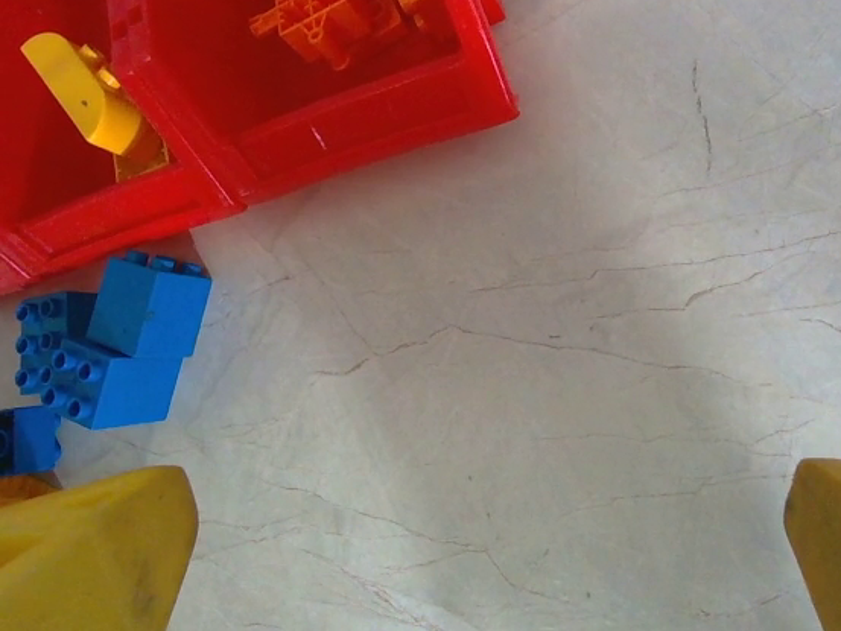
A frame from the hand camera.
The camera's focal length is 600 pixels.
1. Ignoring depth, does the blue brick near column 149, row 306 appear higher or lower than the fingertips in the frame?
The blue brick near column 149, row 306 is higher in the frame.
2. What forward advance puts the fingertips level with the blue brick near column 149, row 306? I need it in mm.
Around 154 mm to go.
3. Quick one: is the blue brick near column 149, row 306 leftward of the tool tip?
yes
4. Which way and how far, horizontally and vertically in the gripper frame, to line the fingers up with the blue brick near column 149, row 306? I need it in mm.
The alignment correction needed for the blue brick near column 149, row 306 in the gripper's frame is 144 mm to the left and 54 mm down.
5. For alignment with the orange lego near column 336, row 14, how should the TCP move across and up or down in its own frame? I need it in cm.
It's 6 cm to the left and 6 cm up in the gripper's frame.
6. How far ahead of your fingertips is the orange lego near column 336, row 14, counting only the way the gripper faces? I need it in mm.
Looks like 181 mm.
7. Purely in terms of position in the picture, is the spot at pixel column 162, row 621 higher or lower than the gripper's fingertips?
In the picture, the spot at pixel column 162, row 621 appears lower than the gripper's fingertips.
